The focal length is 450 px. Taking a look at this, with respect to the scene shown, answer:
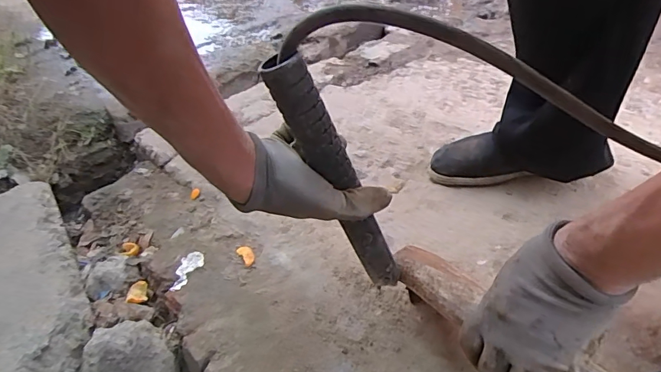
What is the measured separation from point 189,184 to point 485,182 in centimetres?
50.5

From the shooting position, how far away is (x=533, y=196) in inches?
25.82

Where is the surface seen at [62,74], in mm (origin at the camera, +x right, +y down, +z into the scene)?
(-826, -343, 1391)

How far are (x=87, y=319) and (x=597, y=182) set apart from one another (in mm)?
746

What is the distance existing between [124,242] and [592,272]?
26.63 inches

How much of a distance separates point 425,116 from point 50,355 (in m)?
0.717

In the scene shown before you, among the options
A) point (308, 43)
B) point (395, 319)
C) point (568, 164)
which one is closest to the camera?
point (395, 319)

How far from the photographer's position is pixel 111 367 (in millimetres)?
517

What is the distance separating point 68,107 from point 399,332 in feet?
3.524

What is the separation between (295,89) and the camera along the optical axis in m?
0.347

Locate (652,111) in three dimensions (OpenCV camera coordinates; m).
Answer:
(0.574, -0.132, 0.805)

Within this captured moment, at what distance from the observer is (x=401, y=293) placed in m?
0.549

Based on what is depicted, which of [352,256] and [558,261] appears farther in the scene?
[352,256]

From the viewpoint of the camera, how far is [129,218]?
2.610 ft

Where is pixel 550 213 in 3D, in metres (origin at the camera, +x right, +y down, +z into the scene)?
(0.304, 0.038, 0.623)

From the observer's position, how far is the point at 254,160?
0.366 m

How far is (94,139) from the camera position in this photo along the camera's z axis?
1.115m

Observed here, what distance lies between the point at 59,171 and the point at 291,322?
0.836 metres

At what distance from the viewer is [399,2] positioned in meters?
1.609

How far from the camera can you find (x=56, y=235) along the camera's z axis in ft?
2.596

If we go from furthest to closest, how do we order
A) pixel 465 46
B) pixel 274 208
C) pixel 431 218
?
pixel 431 218 > pixel 274 208 > pixel 465 46

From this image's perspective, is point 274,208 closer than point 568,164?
Yes

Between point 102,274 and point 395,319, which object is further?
point 102,274
